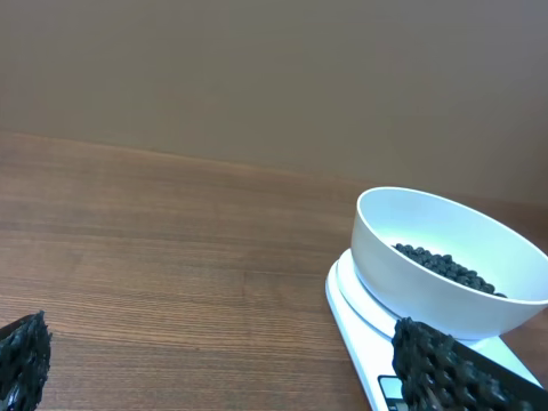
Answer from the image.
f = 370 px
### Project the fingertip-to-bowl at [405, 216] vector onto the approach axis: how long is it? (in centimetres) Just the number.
27.7

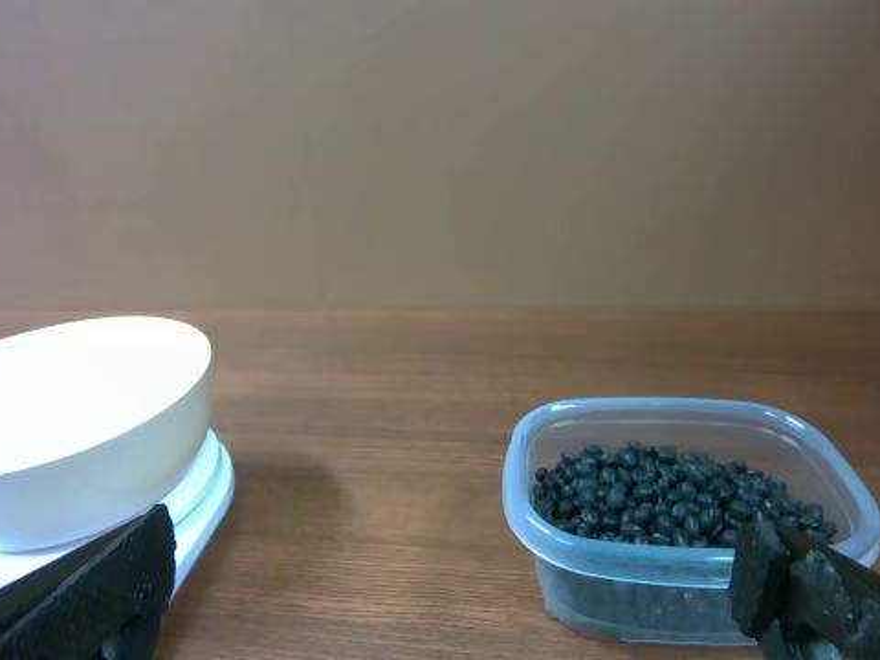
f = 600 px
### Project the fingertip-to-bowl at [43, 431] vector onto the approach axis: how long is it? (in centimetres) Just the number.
23.8

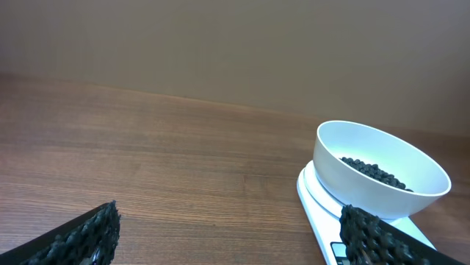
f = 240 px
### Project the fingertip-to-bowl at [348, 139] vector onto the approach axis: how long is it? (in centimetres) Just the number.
27.8

